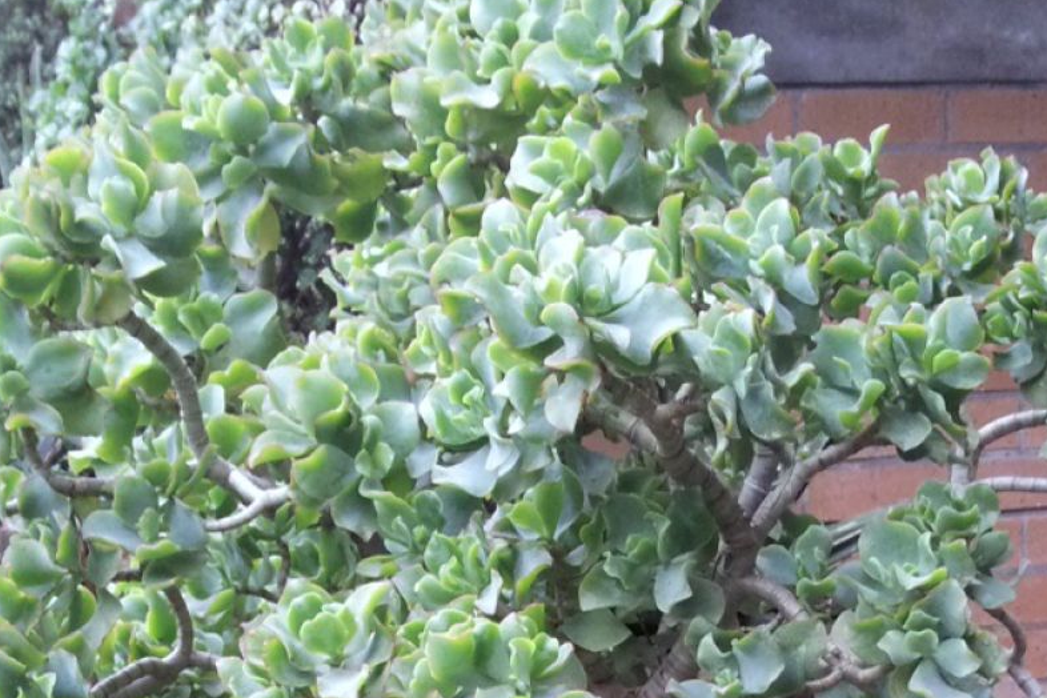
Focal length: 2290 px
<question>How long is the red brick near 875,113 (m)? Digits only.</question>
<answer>0.24</answer>
